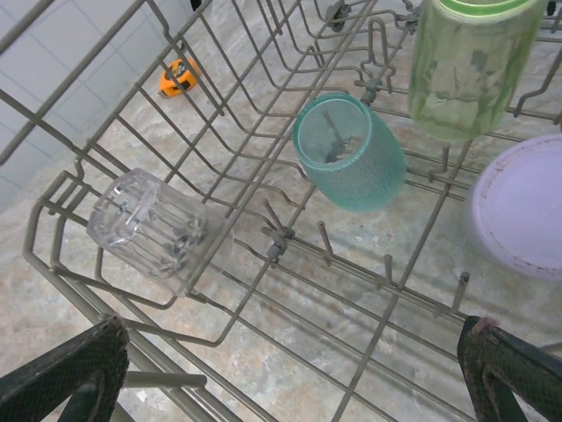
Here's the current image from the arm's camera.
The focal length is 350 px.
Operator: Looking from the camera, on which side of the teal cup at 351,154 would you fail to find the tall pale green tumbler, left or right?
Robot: left
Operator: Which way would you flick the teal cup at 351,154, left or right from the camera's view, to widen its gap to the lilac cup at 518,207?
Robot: left
